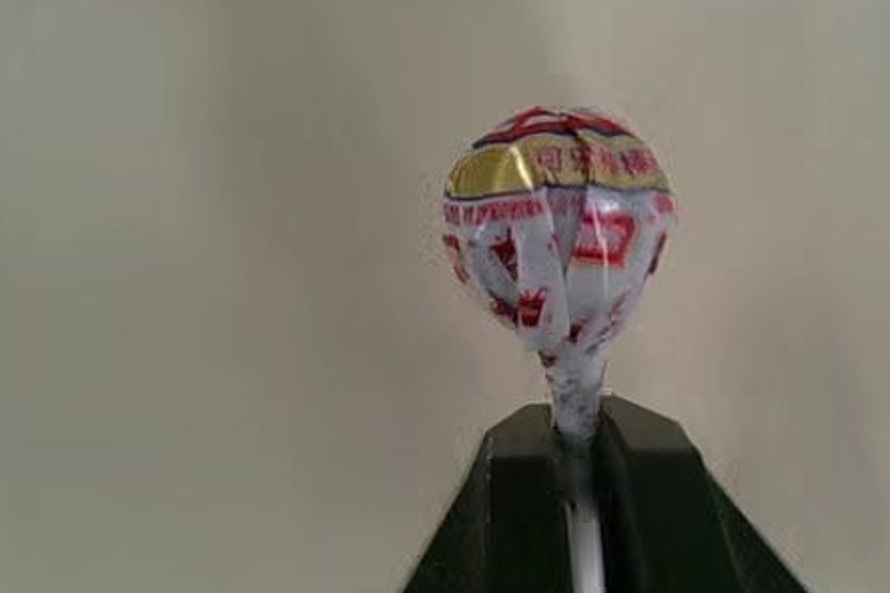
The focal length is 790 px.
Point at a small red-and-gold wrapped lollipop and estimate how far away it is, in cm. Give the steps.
Location: (558, 233)
Opposite edges: (441, 214), (641, 297)
Apparent size = sqrt((641 - 441)**2 + (297 - 214)**2) = 217 px
Actual size ~ 2.3 cm
Distance from the camera = focal length * actual size / apparent size = 790 * 2.3 / 217 = 8.4 cm
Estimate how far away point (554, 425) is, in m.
0.09
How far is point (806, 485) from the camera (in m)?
0.11
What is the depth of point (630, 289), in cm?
8.3
